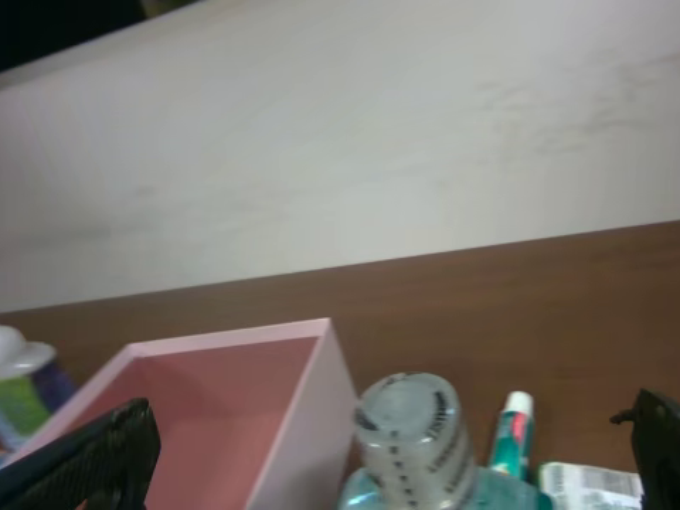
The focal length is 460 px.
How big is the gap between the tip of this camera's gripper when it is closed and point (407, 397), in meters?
0.041

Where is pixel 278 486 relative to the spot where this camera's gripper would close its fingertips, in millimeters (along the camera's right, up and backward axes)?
(-40, -89, -153)

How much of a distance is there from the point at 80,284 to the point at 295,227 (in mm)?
458

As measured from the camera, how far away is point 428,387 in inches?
5.26

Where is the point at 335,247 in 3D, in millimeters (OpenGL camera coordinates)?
(-5, 12, -686)

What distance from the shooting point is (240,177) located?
68.1cm

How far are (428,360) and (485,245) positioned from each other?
0.807 ft

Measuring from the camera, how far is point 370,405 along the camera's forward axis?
13.4 cm

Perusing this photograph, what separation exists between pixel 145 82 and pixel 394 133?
358mm

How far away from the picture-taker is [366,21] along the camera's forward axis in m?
0.538

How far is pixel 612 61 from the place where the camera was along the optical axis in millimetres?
475

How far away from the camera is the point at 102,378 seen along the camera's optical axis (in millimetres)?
390

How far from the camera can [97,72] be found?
67.6 cm

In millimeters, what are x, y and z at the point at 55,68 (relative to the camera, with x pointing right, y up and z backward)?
(-407, 269, -693)

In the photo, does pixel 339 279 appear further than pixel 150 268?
No

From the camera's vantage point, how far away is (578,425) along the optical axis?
0.307 metres

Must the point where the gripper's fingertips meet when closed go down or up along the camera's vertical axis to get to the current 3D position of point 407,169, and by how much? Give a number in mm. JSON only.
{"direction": "up", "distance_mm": 147}

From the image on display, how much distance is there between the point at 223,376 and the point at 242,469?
0.258 feet

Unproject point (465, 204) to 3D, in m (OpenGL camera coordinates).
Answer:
(0.167, 0.067, -0.598)

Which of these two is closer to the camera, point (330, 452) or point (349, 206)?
point (330, 452)

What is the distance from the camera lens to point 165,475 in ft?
1.281

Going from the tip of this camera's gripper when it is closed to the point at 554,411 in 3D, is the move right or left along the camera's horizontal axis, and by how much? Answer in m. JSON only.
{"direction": "right", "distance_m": 0.150}

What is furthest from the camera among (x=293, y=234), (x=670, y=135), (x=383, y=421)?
(x=293, y=234)

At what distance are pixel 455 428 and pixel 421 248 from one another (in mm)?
531

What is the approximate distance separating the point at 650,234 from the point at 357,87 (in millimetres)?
396

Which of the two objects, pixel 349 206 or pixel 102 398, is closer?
pixel 102 398

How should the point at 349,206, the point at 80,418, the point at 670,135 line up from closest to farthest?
the point at 80,418 → the point at 670,135 → the point at 349,206
